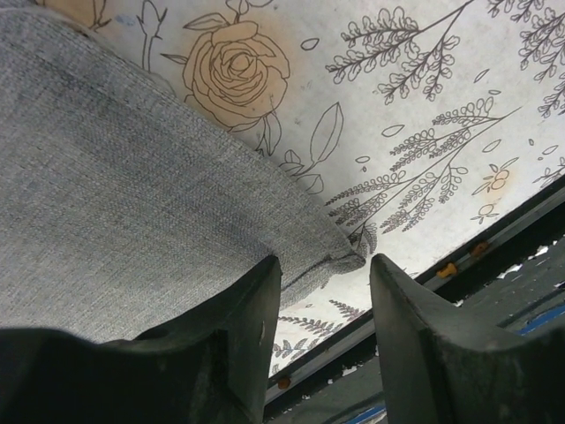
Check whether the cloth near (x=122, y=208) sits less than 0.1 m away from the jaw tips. Yep
